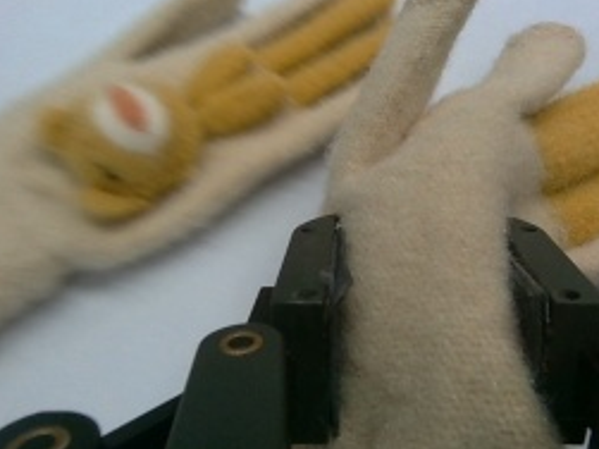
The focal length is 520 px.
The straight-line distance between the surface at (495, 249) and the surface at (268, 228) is 93 mm.
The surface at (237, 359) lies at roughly 69 mm from the camera.
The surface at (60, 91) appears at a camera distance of 181 mm.
